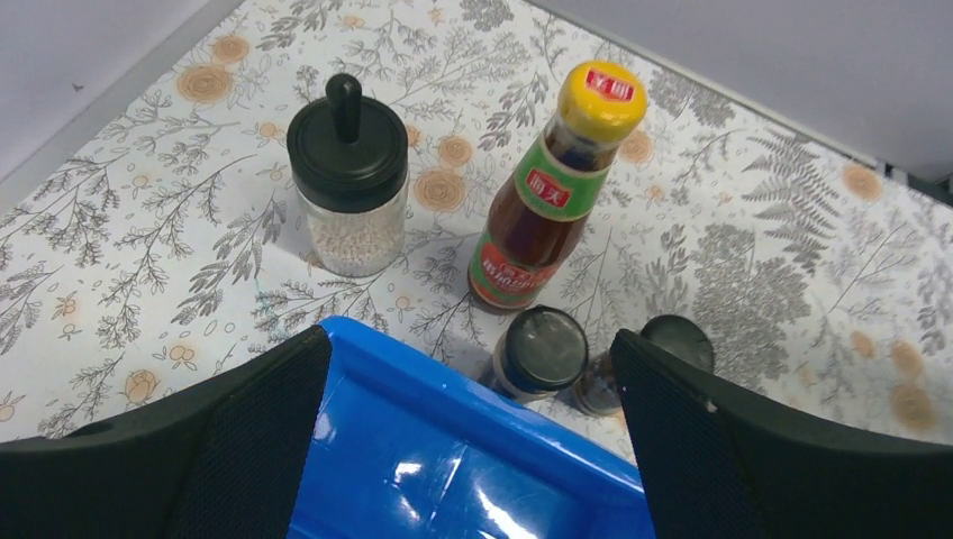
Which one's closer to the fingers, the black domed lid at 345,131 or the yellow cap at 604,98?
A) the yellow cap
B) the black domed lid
A
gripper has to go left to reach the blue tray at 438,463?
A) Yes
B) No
A
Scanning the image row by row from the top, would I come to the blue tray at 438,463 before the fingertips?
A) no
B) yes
A
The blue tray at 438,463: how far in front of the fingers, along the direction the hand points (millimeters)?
19 mm
